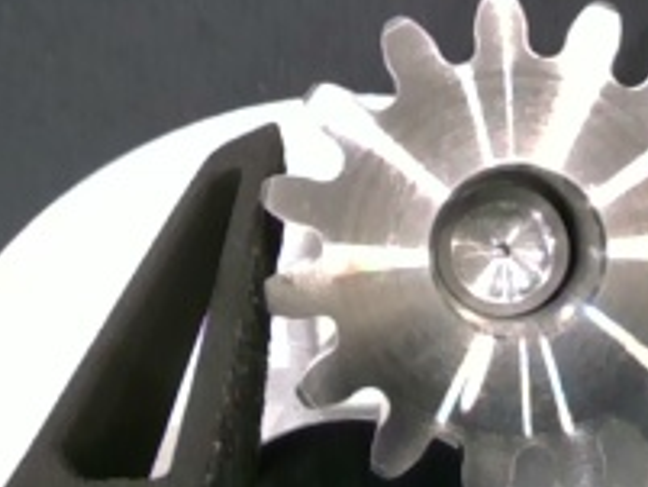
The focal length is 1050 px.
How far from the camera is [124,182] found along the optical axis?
0.14 m

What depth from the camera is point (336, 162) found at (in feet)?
0.37

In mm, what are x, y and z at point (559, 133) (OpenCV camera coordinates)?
(22, -10, 96)

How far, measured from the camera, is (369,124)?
0.10 metres

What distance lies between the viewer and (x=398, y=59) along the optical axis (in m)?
0.10

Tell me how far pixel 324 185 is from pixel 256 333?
0.050ft

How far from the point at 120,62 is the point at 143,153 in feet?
0.06

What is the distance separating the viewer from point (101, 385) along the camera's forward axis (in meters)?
0.09

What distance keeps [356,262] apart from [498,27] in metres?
0.03

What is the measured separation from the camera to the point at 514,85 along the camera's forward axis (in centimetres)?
9.6

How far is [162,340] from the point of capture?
95 mm

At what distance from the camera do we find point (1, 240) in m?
0.16

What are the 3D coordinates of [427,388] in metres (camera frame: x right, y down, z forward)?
(0.010, 0.013, 0.097)

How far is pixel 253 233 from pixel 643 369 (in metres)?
0.04

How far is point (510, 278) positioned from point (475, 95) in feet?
0.06

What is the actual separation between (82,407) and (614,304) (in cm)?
4.7

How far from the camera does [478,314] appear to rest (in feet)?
0.32

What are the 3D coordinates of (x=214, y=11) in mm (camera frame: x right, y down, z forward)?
(-15, -34, 151)
